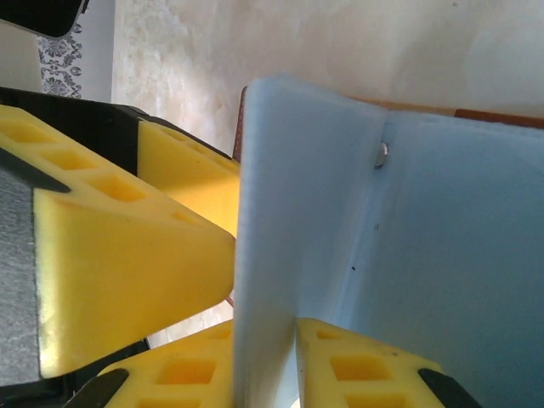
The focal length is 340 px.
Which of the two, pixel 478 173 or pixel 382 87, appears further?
pixel 382 87

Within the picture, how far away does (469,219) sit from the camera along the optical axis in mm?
72

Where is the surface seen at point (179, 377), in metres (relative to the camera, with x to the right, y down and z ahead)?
(-0.020, 0.036, 0.071)

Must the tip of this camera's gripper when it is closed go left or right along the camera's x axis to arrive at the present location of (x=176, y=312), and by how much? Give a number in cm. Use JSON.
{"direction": "left", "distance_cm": 2.1}

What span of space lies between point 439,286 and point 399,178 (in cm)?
2.8

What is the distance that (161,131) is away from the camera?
0.409 feet

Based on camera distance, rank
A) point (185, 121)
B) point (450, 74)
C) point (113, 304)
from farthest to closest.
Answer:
point (185, 121), point (450, 74), point (113, 304)

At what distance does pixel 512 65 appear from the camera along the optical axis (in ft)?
0.236

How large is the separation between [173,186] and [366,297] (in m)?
0.079

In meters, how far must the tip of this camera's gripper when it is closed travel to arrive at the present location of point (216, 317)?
0.122

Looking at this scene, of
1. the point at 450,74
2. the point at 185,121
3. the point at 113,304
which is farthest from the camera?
the point at 185,121

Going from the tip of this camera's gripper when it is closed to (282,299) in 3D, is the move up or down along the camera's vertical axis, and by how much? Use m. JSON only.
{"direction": "up", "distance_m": 0.017}

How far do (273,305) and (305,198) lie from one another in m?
0.022

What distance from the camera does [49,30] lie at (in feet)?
0.363

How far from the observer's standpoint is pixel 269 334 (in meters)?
0.066

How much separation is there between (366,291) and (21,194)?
0.085 meters

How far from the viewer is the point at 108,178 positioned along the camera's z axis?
0.232 ft

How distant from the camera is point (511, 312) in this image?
65mm

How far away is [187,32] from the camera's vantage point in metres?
0.230

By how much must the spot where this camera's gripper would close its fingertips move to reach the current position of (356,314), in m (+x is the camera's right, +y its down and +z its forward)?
(0.025, -0.003, 0.007)

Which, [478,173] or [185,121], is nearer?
[478,173]

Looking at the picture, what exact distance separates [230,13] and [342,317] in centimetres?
16.2

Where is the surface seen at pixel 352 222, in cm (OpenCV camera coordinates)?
(2.2, 0.4, 9.1)

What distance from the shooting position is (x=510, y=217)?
6.5 centimetres

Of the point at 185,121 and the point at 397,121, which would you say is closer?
the point at 397,121

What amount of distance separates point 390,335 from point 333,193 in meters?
0.046

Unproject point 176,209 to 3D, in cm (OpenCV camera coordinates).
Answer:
(-2.1, 0.0, 7.3)
